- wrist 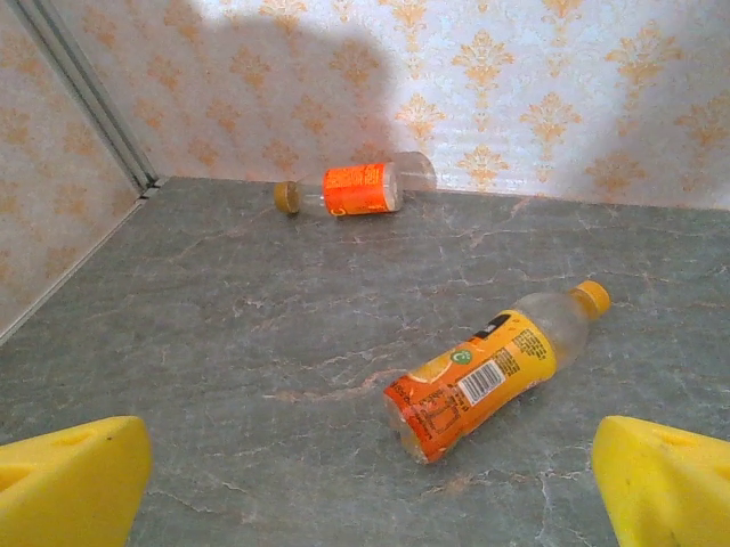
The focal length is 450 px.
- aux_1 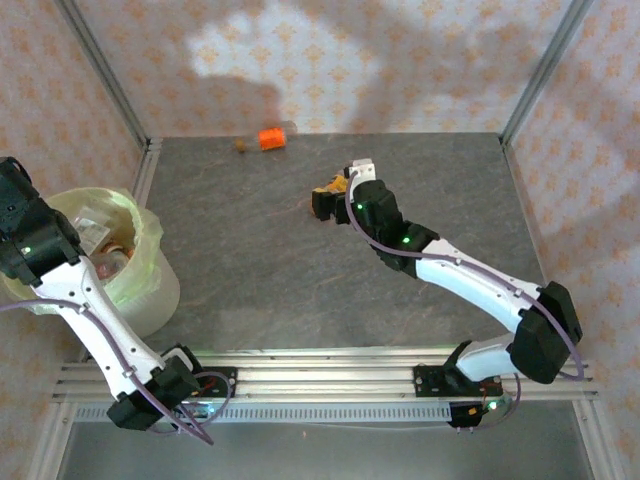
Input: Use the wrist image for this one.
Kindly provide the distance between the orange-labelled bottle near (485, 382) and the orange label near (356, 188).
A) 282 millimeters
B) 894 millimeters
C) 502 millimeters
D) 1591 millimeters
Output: A) 282 millimeters
